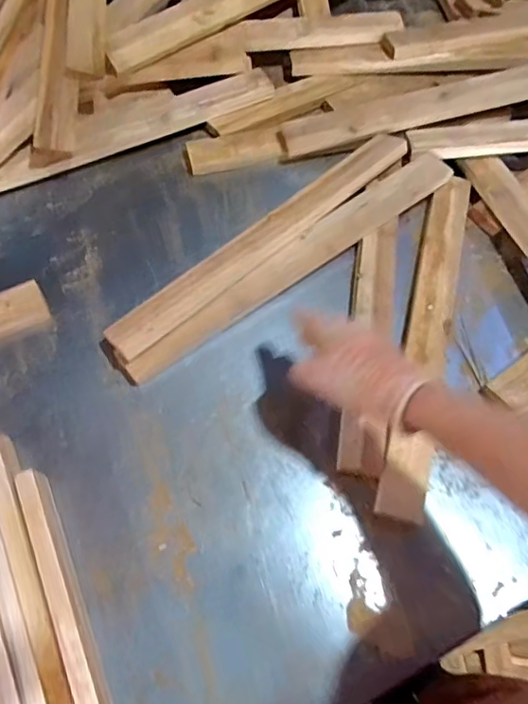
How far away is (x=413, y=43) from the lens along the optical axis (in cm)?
86.6

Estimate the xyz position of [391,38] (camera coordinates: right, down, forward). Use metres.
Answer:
(0.208, -0.513, 0.865)

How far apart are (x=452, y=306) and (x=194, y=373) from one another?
350 mm

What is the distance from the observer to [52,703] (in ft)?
1.50

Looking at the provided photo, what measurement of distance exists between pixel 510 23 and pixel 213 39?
543mm

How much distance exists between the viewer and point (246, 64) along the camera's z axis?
82.6cm

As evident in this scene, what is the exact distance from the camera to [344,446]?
0.60 m

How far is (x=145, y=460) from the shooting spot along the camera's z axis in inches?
23.50

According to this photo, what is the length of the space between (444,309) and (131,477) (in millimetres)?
441

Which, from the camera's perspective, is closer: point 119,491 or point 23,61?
point 119,491

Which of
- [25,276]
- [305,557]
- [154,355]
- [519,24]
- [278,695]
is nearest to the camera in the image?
[278,695]

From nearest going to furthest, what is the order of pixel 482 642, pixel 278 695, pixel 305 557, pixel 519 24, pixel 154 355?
pixel 278 695, pixel 305 557, pixel 154 355, pixel 519 24, pixel 482 642

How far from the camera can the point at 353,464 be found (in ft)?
1.96

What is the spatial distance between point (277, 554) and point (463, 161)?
624 millimetres

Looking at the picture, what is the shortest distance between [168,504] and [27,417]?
0.20m

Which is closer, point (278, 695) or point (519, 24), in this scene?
point (278, 695)

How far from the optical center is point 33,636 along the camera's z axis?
0.48m

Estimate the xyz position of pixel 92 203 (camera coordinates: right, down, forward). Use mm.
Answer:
(-245, -211, 756)

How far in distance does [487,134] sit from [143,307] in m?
0.56

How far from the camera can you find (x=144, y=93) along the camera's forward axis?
84.5cm

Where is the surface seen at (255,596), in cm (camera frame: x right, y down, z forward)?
(-0.8, 25.0, 54.1)

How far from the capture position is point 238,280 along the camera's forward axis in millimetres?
666

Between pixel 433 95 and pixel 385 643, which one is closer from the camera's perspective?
pixel 385 643
